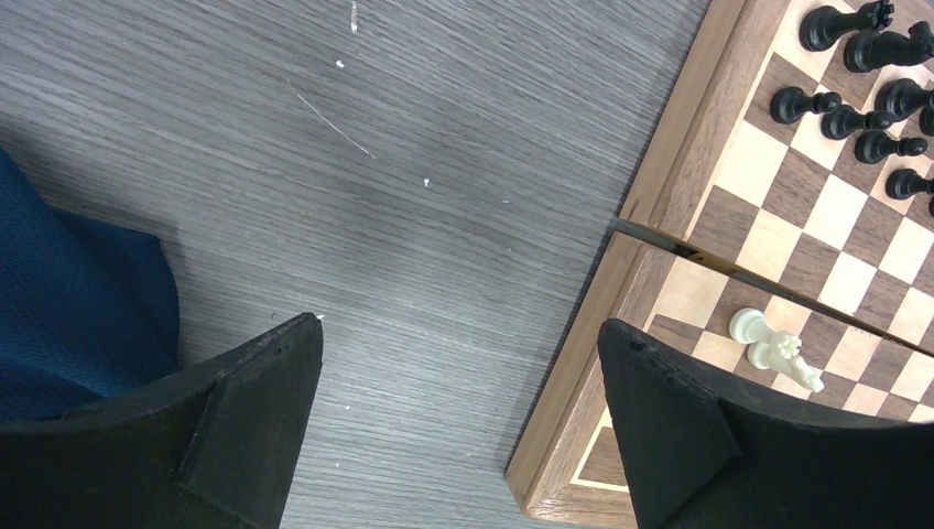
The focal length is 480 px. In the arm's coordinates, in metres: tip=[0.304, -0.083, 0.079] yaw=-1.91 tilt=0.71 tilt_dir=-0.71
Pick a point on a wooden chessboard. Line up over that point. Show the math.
Wooden chessboard: at (753, 190)
Where the gripper would land: (417, 277)
Gap right in the picture: about 0.149 m
Gap up in the picture: about 0.037 m
Picture right, in the arm's axes = (cos(yaw), sin(yaw)) = (cos(-1.91), sin(-1.91)) = (-0.333, -0.943)
Picture up, in the arm's axes = (-sin(yaw), cos(yaw)) = (0.943, -0.333)
Move = gap right * picture right + gap up * picture up = 0.149 * (-0.333, -0.943) + 0.037 * (0.943, -0.333) = (-0.015, -0.153) m
Goal = tip + move = (0.304, -0.083) + (-0.015, -0.153) = (0.289, -0.236) m
Length of the move = sqrt((-0.015)^2 + (-0.153)^2) = 0.154 m
Lined up before moving (within 0.02 m)? 0.154 >= 0.02, so no
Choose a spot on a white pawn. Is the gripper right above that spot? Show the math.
White pawn: at (777, 344)
Where the gripper would land: (417, 277)
Gap right in the picture: about 0.149 m
Gap up in the picture: about -0.029 m
Picture right, in the arm's axes = (cos(yaw), sin(yaw)) = (cos(-1.91), sin(-1.91)) = (-0.333, -0.943)
Picture up, in the arm's axes = (-sin(yaw), cos(yaw)) = (0.943, -0.333)
Move = gap right * picture right + gap up * picture up = 0.149 * (-0.333, -0.943) + (-0.029) * (0.943, -0.333) = (-0.077, -0.131) m
Goal = tip + move = (0.304, -0.083) + (-0.077, -0.131) = (0.227, -0.214) m
Length of the move = sqrt((-0.077)^2 + (-0.131)^2) = 0.152 m
Lined up (within 0.02 m)? 0.152 >= 0.02, so no
